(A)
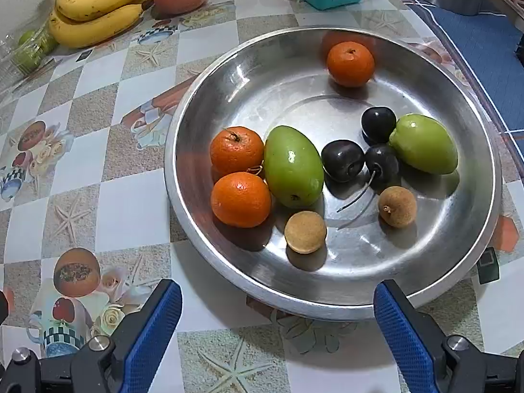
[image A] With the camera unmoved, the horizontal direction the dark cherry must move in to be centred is left.
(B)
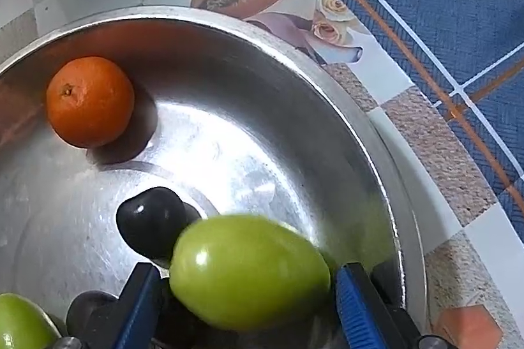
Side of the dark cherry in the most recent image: left.
